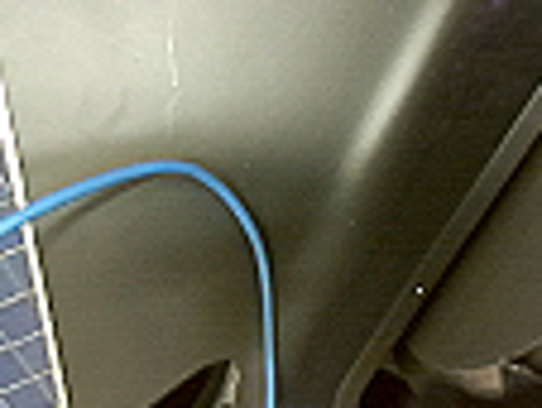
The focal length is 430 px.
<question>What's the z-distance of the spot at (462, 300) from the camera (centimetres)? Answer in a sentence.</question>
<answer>The depth is 14.8 cm.</answer>
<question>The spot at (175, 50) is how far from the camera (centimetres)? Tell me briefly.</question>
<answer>Approximately 15.8 cm.</answer>
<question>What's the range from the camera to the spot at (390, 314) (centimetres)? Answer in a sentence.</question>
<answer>The spot at (390, 314) sits about 15.7 cm away.</answer>
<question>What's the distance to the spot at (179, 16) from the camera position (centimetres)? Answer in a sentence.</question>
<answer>It's roughly 15.6 cm from the lens.</answer>
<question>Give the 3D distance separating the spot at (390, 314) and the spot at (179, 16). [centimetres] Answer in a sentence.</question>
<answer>My estimate is 13.2 cm.</answer>
